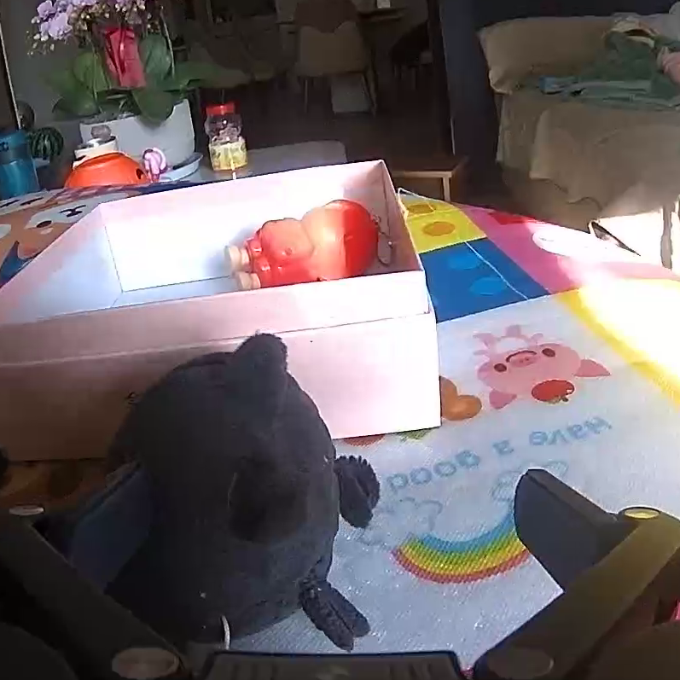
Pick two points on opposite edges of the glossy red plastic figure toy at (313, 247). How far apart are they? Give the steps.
Physical size ≈ 8.9 cm
Endpoints: (234, 274), (377, 227)
Size in pixels = √((377 - 234)² + (274 - 227)²) = 151 px
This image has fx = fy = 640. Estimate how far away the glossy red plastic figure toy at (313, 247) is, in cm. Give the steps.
Depth = focal length × physical size / size in pixels = 640 × 8.9 / 151 = 37.7 cm
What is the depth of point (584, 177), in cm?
118.9
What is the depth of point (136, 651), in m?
0.06
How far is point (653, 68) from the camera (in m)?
1.31
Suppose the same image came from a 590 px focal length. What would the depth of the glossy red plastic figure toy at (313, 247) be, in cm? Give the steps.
Depth = focal length × physical size / size in pixels = 590 × 8.9 / 151 = 34.8 cm
